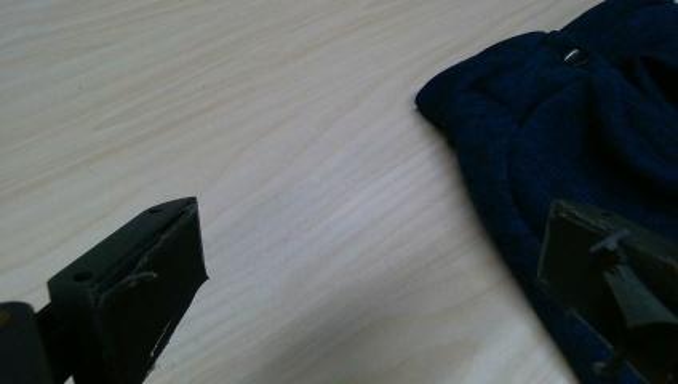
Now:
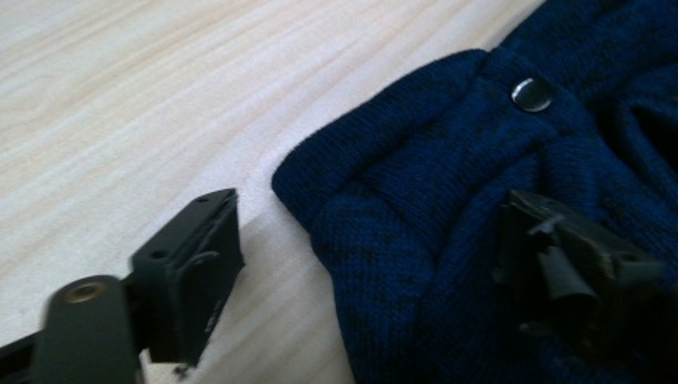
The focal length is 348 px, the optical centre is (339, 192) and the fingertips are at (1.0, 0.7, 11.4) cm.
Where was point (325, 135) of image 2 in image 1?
[454, 68]
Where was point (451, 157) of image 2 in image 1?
[527, 77]
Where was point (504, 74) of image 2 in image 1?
[557, 43]
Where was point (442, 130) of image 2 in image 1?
[521, 66]
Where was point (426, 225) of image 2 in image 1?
[515, 104]
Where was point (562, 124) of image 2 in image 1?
[594, 70]
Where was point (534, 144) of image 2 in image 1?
[577, 78]
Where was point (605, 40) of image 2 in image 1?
[622, 27]
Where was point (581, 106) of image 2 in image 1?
[607, 63]
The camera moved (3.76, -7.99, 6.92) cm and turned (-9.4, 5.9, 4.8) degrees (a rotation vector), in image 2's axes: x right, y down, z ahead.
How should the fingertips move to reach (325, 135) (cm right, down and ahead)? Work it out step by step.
In image 1: (454, 68)
Lens distortion: small
With the camera's turn undone = (454, 68) rotated by (9.4, -5.9, -4.8) degrees = (409, -5)
Disparity in y = -5 - 135 = -140 px
Pixels from centre = -5 - 192 = -197 px
Depth = (focal length * move down - pixels from centre * move ahead) / disparity = (348 * (-7.99) - (-197) * 6.92) / (-140) = (-2780.52 - (-1363.24)) / (-140) = -1417.28 / (-140) = 10.1 cm
Right of the camera = (x - centre x) * depth / focal length = (325 - 339) * 10.1 / 348 = -0.4 cm
Down from the camera = (y - centre y) * depth / focal length = (135 - 192) * 10.1 / 348 = -1.7 cm
From the fingertips = (right, down, depth) - fingertips = (-0.4, -1.7, 10.1) - (1.0, 0.7, 11.4) = (-1.4, -2.4, -1.3) cm
Is that point where the fingertips would close? no
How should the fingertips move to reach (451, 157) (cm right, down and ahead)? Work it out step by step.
In image 1: (527, 77)
Lens distortion: small
With the camera's turn undone = (527, 77) rotated by (9.4, -5.9, -4.8) degrees = (482, 2)
Disparity in y = 2 - 157 = -155 px
Pixels from centre = 2 - 192 = -190 px
Depth = (focal length * move down - pixels from centre * move ahead) / disparity = (348 * (-7.99) - (-190) * 6.92) / (-155) = (-2780.52 - (-1314.8)) / (-155) = -1465.72 / (-155) = 9.5 cm
Right of the camera = (x - centre x) * depth / focal length = (451 - 339) * 9.5 / 348 = 3.1 cm
Down from the camera = (y - centre y) * depth / focal length = (157 - 192) * 9.5 / 348 = -1.0 cm
From the fingertips = (right, down, depth) - fingertips = (3.1, -1.0, 9.5) - (1.0, 0.7, 11.4) = (2.1, -1.7, -1.9) cm
Is that point where the fingertips would close? no
